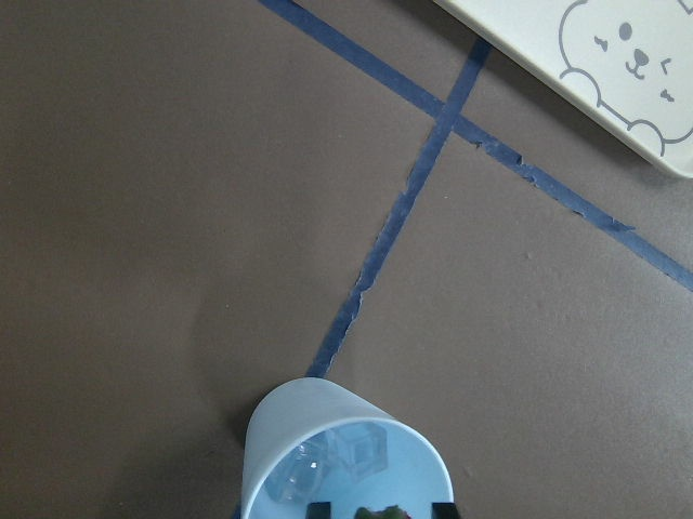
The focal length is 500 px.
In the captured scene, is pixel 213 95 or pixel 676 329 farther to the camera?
pixel 676 329

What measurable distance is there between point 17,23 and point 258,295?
5.92 inches

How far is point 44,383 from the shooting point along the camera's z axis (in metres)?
0.216

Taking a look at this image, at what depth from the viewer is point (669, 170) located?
294 millimetres

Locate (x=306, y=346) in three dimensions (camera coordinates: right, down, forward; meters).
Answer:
(-0.020, 0.041, 0.247)

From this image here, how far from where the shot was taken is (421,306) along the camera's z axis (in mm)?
264

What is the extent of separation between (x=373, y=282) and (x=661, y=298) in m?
0.188

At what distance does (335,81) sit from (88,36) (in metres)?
0.108

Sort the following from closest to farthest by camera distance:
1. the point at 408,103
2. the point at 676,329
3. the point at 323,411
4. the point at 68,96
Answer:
the point at 323,411
the point at 68,96
the point at 408,103
the point at 676,329

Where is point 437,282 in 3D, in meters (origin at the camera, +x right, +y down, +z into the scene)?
(0.048, 0.011, 0.265)

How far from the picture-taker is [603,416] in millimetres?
302

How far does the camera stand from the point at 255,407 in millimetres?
243

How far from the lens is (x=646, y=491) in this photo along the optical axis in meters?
0.317

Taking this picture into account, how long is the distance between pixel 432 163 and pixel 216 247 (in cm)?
11.6

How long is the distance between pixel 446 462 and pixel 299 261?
0.138m

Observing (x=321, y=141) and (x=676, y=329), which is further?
(x=676, y=329)

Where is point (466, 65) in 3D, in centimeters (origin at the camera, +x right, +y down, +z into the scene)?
(6.2, -10.2, 26.1)

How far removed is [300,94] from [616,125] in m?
0.176

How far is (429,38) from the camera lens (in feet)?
0.834

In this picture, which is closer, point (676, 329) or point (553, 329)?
point (553, 329)

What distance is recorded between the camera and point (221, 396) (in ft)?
0.778

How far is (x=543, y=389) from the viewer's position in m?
0.289

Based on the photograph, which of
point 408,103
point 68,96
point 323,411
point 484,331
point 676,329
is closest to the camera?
point 323,411
